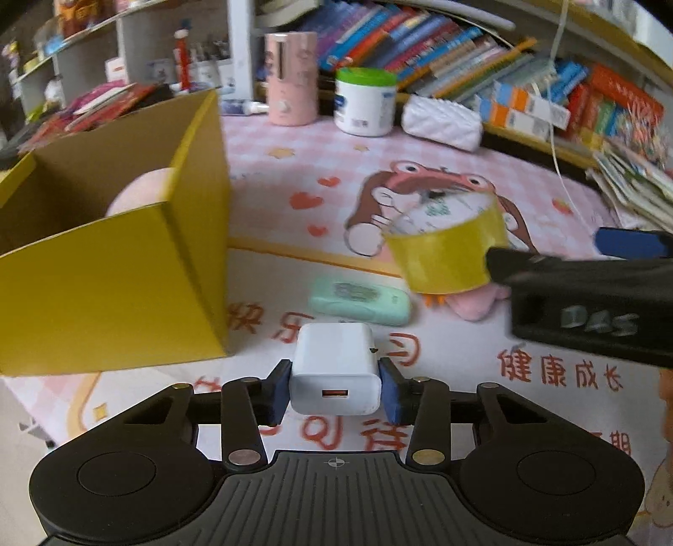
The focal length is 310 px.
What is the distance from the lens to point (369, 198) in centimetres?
32.3

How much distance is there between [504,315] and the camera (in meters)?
0.228

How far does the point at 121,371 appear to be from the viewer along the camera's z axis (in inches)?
6.98

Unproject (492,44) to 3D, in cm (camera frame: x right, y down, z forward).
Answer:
(28.4, -45.2, 39.2)

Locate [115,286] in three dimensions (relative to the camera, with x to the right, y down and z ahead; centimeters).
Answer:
(-10.8, -0.2, 12.4)

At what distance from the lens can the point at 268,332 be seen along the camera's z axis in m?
0.209

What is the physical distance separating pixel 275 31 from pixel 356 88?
0.906 feet

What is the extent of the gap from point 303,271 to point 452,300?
0.381 feet

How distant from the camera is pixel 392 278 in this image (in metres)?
0.248

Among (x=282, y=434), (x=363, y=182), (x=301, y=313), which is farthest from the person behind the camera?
(x=363, y=182)

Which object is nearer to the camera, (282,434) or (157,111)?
(282,434)

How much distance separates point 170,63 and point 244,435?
97.4cm

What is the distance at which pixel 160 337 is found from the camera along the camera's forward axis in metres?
0.161

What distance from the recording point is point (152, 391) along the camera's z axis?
17.2 cm

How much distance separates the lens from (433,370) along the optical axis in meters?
0.196

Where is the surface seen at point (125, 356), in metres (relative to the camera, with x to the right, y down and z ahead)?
(-0.137, 0.043, 0.166)

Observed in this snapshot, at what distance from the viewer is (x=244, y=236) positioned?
273 millimetres

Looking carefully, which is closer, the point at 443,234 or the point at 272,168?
the point at 443,234

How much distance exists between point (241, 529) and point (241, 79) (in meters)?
0.648

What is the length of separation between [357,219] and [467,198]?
0.109 meters

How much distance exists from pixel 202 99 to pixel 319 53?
39.2 cm

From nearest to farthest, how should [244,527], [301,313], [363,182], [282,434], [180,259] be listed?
[244,527]
[180,259]
[282,434]
[301,313]
[363,182]
